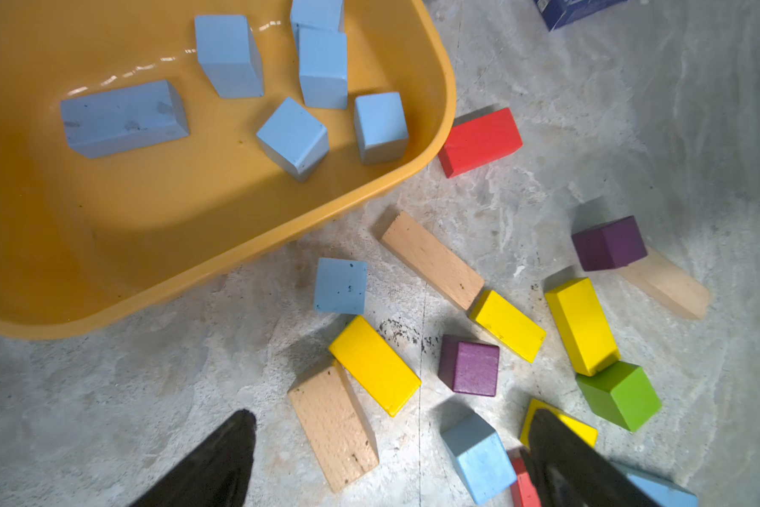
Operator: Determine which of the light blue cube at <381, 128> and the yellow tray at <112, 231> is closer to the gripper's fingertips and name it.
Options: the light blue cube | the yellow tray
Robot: the light blue cube
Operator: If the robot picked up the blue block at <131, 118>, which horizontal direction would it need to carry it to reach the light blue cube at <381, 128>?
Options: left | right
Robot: right
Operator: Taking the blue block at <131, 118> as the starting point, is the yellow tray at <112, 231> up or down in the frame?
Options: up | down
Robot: down
